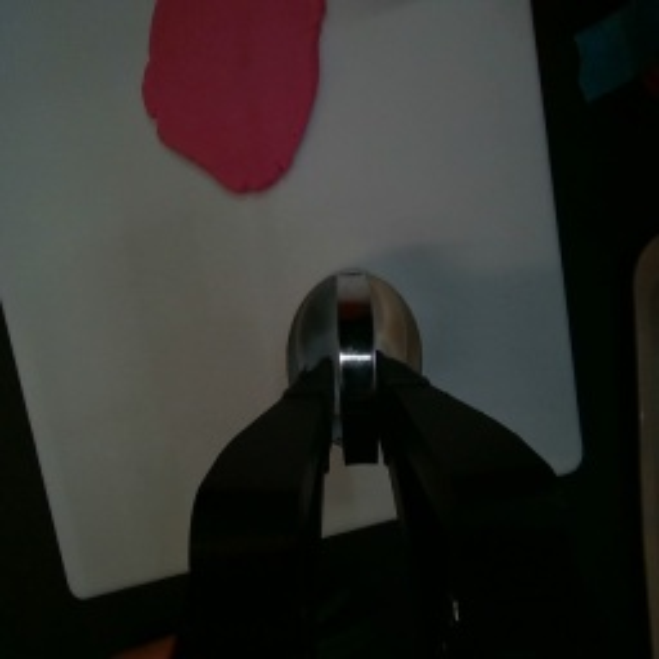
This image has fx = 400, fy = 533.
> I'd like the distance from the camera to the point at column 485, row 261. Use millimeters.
203
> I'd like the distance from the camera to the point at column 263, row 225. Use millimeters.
203
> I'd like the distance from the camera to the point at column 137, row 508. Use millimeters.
219
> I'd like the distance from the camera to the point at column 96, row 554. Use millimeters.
223
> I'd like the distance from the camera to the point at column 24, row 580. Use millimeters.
230
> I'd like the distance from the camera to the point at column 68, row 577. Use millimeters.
226
